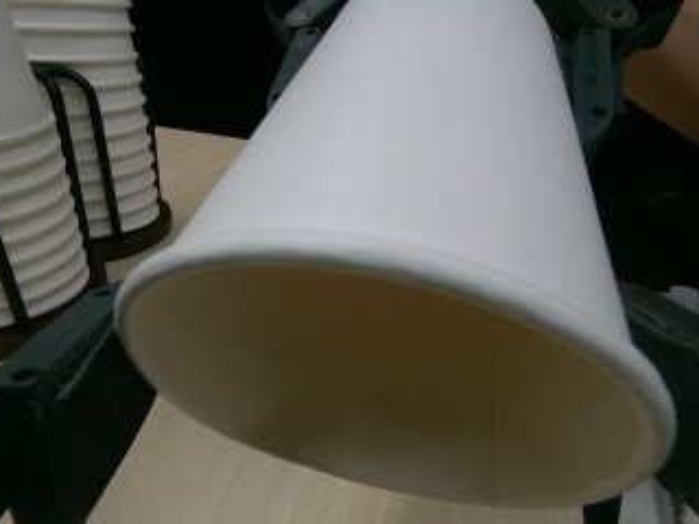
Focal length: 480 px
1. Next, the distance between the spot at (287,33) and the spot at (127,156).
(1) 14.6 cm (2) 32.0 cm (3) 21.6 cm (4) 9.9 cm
(3)
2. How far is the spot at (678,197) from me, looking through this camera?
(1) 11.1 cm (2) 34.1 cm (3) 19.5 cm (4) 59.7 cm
(2)
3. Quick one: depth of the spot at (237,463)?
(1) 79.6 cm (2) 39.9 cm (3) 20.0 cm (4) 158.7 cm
(3)
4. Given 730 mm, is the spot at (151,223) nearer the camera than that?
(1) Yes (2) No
(1)
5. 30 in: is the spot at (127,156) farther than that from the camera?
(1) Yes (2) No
(2)
